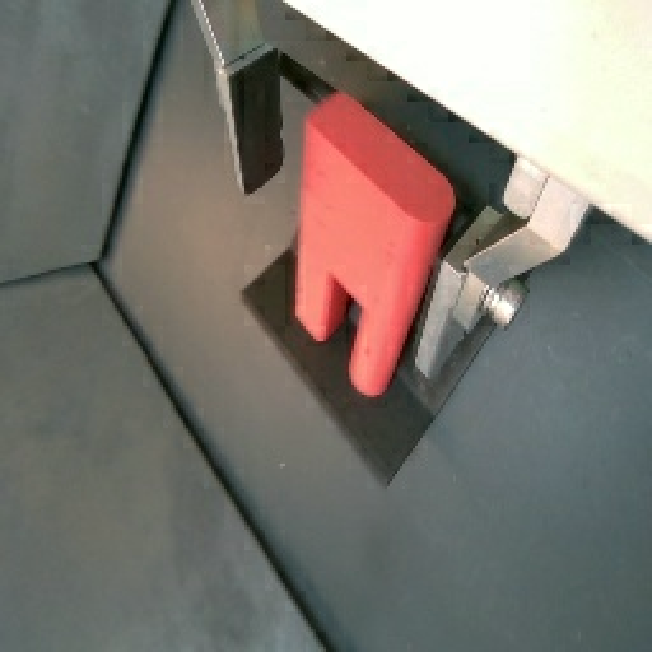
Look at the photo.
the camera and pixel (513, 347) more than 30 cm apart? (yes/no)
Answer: No
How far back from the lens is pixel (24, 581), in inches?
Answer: 11.3 in
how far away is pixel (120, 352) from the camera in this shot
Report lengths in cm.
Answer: 35.0 cm
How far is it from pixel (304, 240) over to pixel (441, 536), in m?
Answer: 0.150 m
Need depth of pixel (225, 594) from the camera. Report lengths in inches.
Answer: 11.1 in
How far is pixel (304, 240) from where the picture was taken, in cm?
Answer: 19.3 cm
